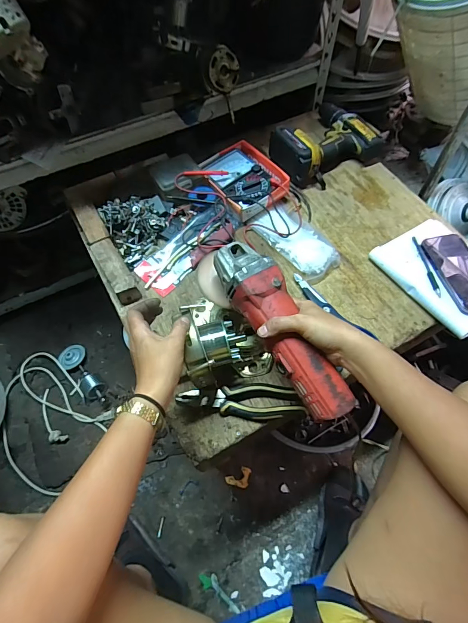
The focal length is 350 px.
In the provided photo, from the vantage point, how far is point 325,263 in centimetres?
64.7

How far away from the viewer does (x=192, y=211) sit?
720 millimetres

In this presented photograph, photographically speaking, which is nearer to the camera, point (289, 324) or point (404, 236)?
point (289, 324)

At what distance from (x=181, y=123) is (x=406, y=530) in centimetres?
81.5

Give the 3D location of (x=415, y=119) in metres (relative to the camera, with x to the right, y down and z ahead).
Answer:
(0.473, -0.500, 0.926)

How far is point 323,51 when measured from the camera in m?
0.820

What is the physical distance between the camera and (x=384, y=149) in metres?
1.065

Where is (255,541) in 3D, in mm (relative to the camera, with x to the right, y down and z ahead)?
(44, 474, 720)

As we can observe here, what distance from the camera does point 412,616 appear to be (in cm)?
37.4

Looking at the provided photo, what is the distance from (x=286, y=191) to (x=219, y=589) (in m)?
0.796

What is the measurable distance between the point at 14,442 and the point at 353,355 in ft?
2.693

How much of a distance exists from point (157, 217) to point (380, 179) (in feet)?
1.594

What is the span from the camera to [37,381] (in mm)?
880

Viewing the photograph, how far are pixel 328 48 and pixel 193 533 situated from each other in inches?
43.58

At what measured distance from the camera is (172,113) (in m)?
0.753

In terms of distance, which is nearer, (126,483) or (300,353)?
(126,483)

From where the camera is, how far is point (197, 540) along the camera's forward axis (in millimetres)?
727

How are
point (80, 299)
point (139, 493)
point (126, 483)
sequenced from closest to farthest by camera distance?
point (126, 483)
point (139, 493)
point (80, 299)

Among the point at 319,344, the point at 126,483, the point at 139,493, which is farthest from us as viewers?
the point at 139,493

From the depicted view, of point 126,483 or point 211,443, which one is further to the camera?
point 211,443

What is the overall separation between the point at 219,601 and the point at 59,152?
91.8 cm

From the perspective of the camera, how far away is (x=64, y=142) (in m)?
0.690

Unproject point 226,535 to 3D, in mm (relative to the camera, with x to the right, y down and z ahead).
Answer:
(-15, 466, 729)
